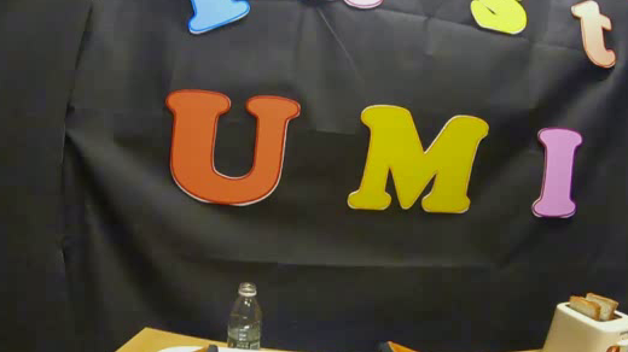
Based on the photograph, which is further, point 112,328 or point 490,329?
point 490,329

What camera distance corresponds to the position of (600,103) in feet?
3.230

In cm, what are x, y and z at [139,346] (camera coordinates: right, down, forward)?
(-38.1, 42.1, 70.2)

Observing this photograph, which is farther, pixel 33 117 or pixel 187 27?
pixel 187 27

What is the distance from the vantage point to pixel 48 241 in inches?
31.44

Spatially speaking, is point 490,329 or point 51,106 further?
point 490,329

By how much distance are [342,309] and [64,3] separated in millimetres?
1176

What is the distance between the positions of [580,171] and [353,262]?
2.565 feet

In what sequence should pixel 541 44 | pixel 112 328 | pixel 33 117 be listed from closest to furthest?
pixel 33 117
pixel 112 328
pixel 541 44

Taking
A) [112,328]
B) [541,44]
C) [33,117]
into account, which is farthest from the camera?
[541,44]

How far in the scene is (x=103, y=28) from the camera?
2.856ft

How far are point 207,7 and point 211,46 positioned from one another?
0.134 metres

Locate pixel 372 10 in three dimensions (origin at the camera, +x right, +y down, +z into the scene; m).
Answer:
(0.159, -0.514, 0.955)

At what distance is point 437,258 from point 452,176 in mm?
254

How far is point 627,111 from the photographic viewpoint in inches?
38.40

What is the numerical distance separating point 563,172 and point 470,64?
0.470 metres

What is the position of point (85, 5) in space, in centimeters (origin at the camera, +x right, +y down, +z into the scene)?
(-61.8, -52.9, 81.4)

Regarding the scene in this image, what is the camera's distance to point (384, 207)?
96.9 cm

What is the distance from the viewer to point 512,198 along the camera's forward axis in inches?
39.47

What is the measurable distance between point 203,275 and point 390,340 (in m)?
0.549

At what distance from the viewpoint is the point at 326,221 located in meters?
0.955

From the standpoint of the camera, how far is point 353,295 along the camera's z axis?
961mm

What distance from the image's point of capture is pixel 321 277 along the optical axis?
3.123ft
